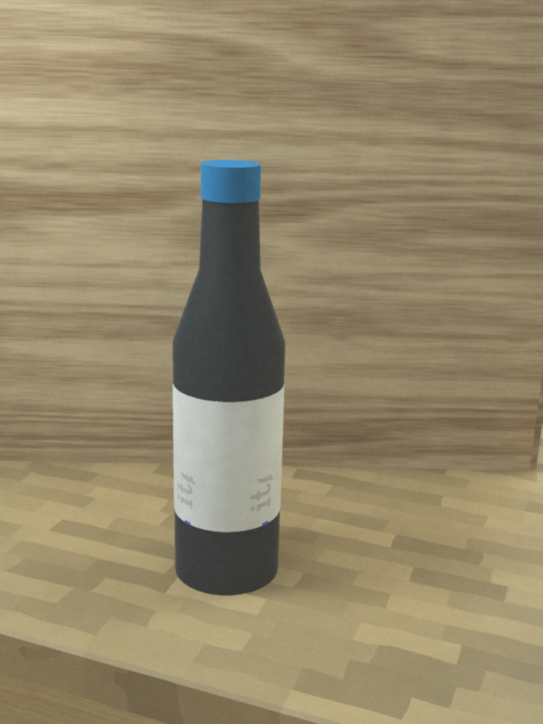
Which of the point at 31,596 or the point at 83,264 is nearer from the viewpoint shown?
the point at 31,596

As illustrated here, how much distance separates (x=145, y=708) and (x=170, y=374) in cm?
24.5

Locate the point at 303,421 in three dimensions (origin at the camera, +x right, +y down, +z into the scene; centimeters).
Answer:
(2.3, 4.2, 64.2)

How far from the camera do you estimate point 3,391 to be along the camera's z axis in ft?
2.077

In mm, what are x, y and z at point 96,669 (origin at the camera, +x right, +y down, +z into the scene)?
(-87, 153, 450)

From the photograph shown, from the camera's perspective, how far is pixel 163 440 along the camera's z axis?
0.646 m

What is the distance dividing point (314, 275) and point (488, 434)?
0.172 metres

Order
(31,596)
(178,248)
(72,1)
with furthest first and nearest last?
(178,248)
(72,1)
(31,596)

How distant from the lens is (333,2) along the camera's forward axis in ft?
1.806

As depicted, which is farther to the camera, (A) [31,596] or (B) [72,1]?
(B) [72,1]

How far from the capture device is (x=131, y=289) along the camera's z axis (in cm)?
60.9

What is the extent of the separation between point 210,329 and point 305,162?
0.177 m

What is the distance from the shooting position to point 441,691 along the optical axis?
0.431 metres

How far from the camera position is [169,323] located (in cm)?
61.7

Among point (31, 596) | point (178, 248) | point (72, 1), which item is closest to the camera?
point (31, 596)

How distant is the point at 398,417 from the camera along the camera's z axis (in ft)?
2.106

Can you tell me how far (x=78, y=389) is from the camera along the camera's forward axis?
63.3 centimetres

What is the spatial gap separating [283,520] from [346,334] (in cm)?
13.4

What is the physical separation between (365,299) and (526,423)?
5.86 inches

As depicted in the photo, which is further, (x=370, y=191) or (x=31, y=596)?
(x=370, y=191)

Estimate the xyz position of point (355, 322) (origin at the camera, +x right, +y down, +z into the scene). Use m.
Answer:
(0.058, -0.027, 0.618)

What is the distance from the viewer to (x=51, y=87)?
1.856 ft

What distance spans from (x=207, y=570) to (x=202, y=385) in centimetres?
10.8
